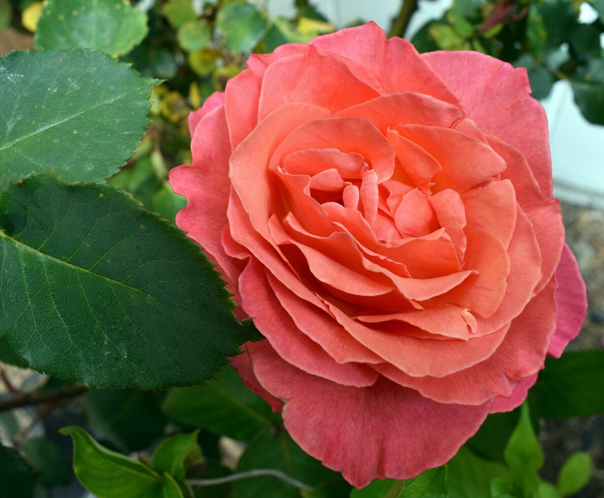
Edge to edge, the coral rose bloom spans 104mm.
In camera coordinates, the coral rose bloom has a depth of 197mm.
